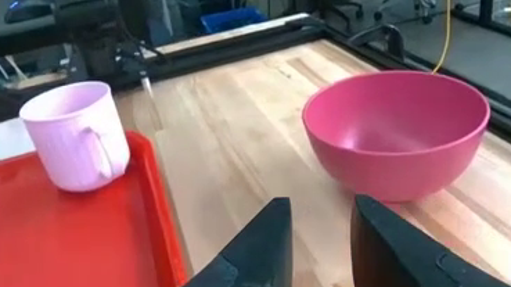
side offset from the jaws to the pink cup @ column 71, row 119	19.6cm to the left
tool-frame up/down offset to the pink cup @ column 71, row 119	7.1cm down
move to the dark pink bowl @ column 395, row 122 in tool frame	10.3cm to the right, 8.2cm down, 31.4cm forward
